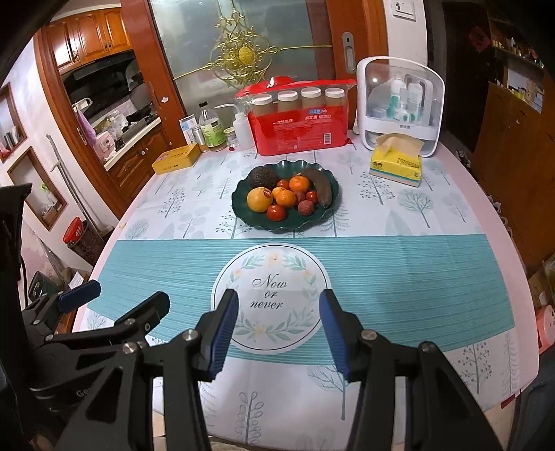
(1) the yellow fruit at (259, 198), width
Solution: 5.0 centimetres
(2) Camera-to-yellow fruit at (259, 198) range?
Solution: 42.3 centimetres
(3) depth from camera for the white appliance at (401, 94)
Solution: 44.3 centimetres
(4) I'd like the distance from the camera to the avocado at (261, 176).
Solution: 45.9 centimetres
